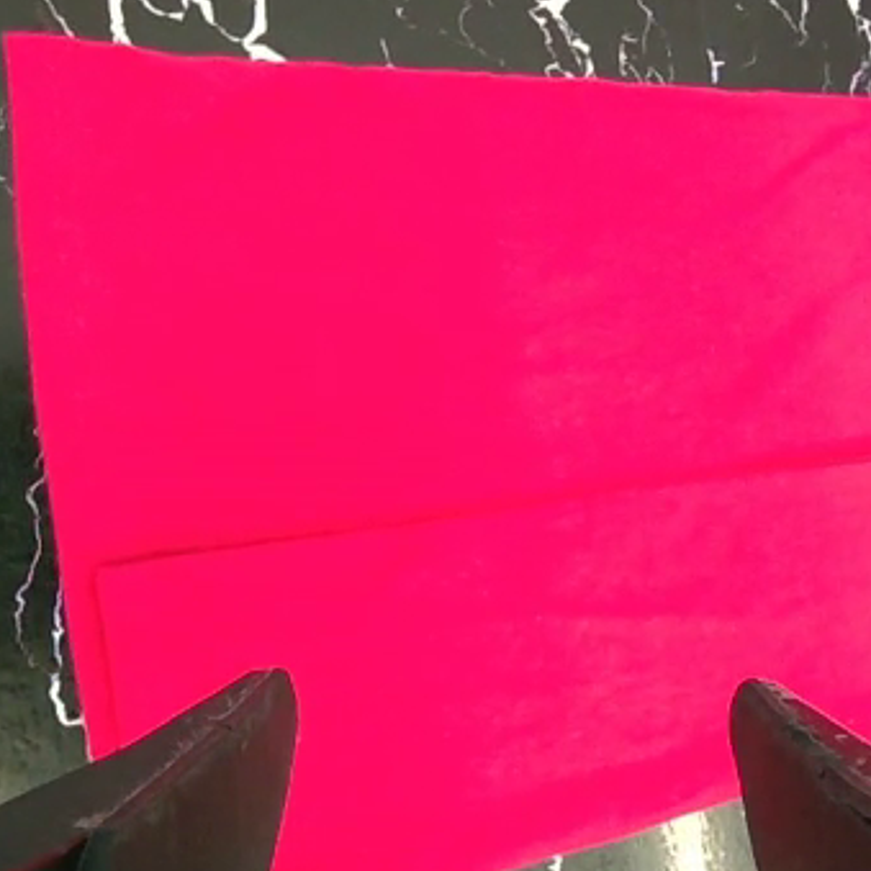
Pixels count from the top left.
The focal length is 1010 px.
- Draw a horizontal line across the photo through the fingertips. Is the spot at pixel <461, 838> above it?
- No.
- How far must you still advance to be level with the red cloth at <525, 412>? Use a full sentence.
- Along the tool axis, the red cloth at <525, 412> sits beyond the tool tip by 9.1 in.
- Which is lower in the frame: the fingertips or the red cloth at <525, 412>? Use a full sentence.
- In the frame, the fingertips appear lower than the red cloth at <525, 412>.
